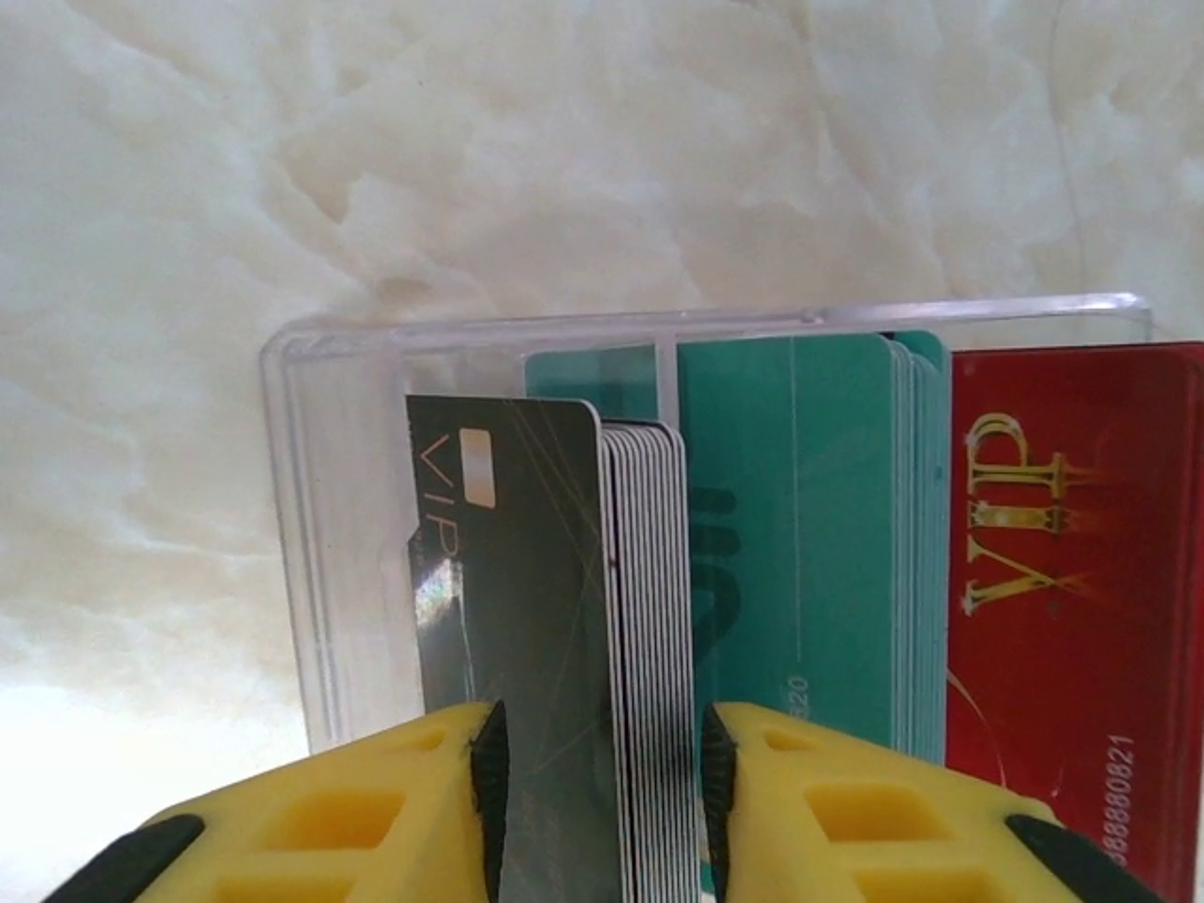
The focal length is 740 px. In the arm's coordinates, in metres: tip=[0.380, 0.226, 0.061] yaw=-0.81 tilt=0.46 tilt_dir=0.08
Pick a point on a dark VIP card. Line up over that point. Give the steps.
Dark VIP card: pixel (508, 546)
Where the gripper would land: (607, 739)
Gap right in the image ≈ -0.011 m
Gap up in the image ≈ 0.023 m
Image right, in the arm's axes = (cos(yaw), sin(yaw)) = (cos(-0.81), sin(-0.81)) = (0.689, -0.724)
Image up, in the arm's axes = (-sin(yaw), cos(yaw)) = (0.724, 0.689)
Move = gap right × image right + gap up × image up = -0.011 × (0.689, -0.724) + 0.023 × (0.724, 0.689) = (0.009, 0.024) m
New position = tip + move = (0.380, 0.226) + (0.009, 0.024) = (0.389, 0.250) m
Distance to move = √(0.009² + 0.024²) = 0.026 m
Lined up to begin with (within 0.02 m)? 0.026 ≥ 0.02, so no
